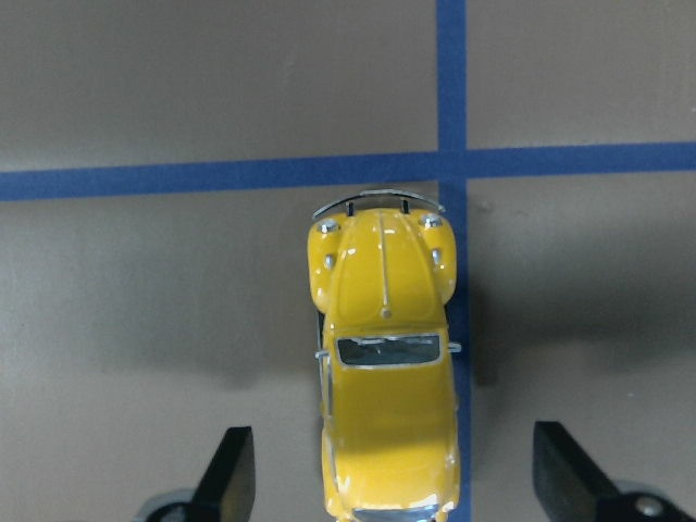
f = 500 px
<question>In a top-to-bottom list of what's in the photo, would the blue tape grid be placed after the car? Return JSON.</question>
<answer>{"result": "no"}</answer>
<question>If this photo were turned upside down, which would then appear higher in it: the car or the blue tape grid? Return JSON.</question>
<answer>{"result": "the car"}</answer>
